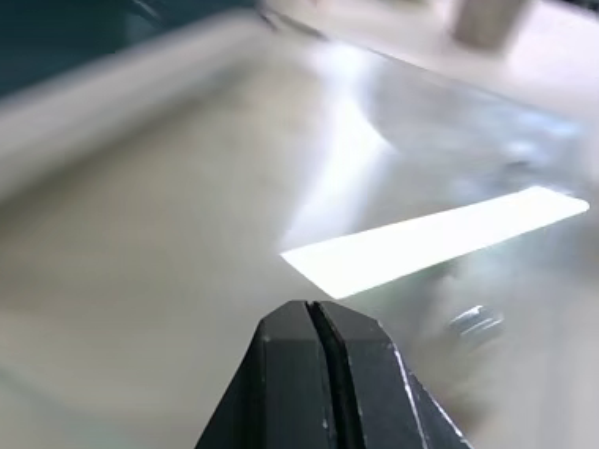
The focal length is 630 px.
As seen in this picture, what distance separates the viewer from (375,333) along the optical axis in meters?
0.078

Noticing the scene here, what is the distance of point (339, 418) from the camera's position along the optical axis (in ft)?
0.215

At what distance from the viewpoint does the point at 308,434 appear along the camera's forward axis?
62 mm

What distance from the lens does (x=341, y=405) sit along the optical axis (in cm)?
6.7

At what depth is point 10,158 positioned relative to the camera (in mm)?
176

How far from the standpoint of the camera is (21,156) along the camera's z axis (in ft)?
0.586

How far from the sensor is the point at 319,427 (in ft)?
0.205
